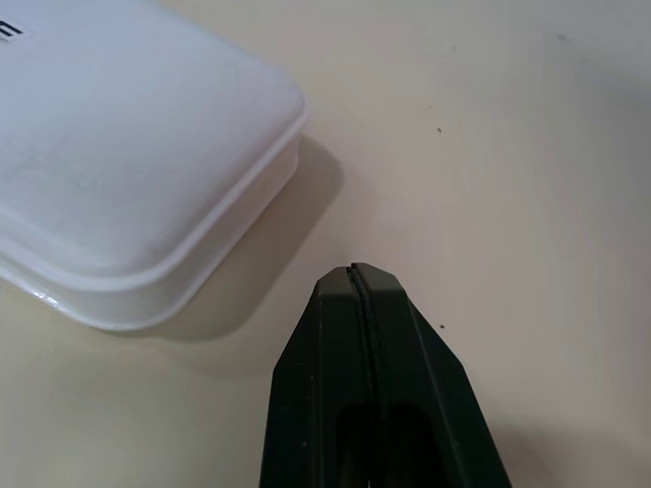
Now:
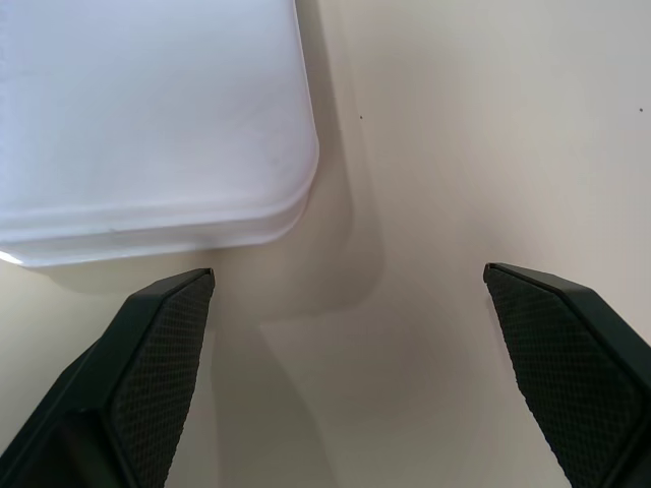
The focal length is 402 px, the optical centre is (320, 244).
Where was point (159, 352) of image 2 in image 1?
on the gripper
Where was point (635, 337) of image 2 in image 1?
on the gripper
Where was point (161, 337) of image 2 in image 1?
on the gripper
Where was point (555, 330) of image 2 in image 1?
on the gripper
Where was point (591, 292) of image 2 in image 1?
on the gripper
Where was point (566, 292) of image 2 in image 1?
on the gripper
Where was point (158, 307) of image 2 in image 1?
on the gripper
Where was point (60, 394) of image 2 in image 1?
on the gripper
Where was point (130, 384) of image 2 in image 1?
on the gripper
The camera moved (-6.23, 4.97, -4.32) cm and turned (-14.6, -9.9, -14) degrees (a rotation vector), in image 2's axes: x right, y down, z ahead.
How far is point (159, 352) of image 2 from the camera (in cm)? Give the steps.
In image 1: it moves with the camera, so can't triangulate
Estimated depth ≈ 6.8 cm
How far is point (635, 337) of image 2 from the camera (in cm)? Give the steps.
In image 1: it moves with the camera, so can't triangulate
Estimated depth ≈ 6.5 cm
